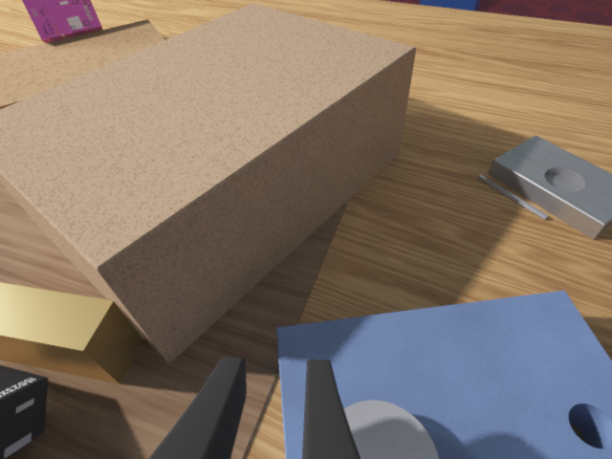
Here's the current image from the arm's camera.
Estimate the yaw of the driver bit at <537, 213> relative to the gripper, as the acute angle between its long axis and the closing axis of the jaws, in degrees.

53

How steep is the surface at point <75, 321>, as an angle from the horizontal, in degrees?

0

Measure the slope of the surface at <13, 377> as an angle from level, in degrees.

44

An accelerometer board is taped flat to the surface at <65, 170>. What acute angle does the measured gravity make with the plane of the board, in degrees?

90

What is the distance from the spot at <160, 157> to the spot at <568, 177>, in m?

0.22

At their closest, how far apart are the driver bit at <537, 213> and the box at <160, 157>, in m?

0.05

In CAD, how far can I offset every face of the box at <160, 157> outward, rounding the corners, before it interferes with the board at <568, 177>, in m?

0.05

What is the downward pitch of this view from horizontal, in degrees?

48

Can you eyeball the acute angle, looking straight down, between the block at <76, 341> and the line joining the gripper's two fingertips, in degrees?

10

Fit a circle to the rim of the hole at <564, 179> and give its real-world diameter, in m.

0.02

